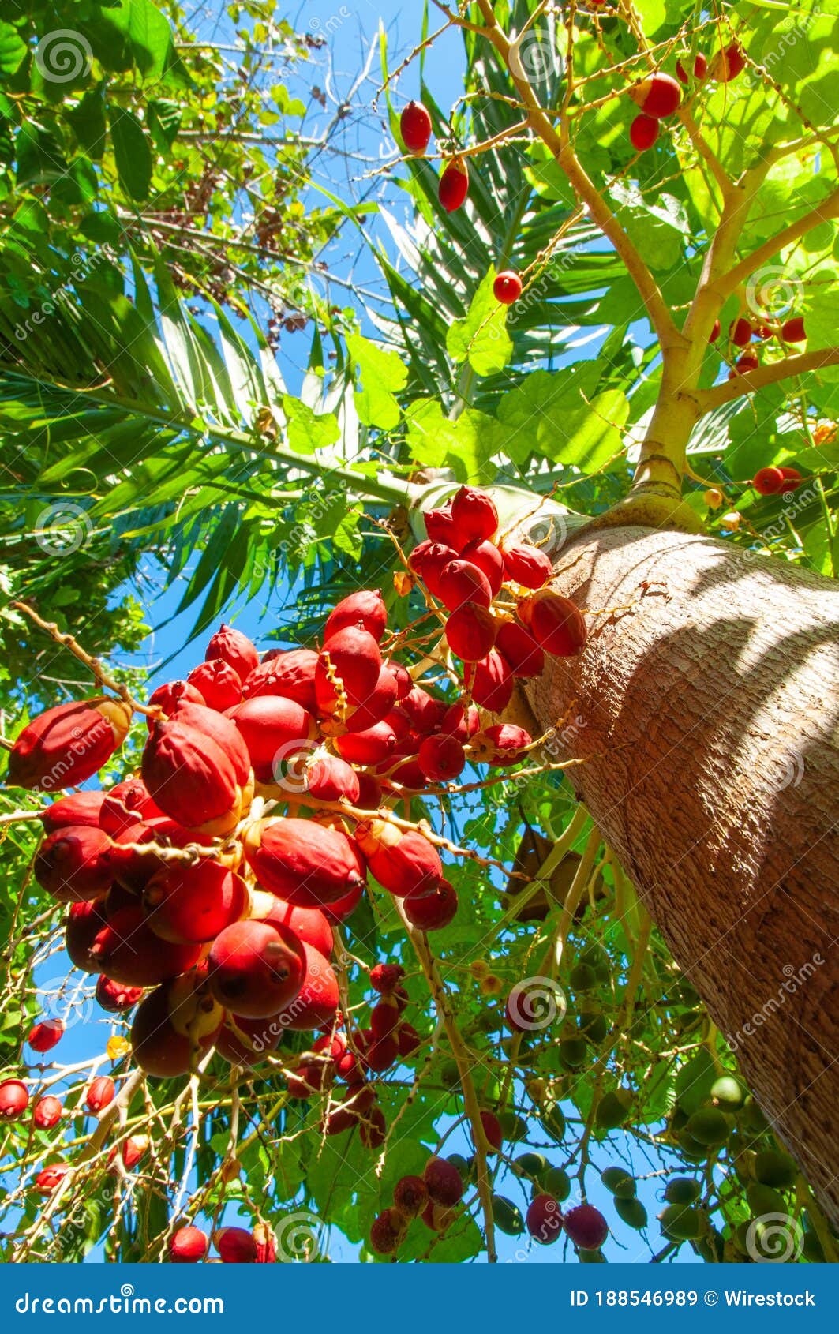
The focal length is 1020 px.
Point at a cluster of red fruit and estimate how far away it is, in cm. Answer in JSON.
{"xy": [670, 94], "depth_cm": 54.7}
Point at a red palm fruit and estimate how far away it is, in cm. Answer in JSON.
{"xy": [303, 860], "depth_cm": 30.8}
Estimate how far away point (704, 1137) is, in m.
0.49
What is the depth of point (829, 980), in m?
0.26
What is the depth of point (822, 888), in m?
0.26
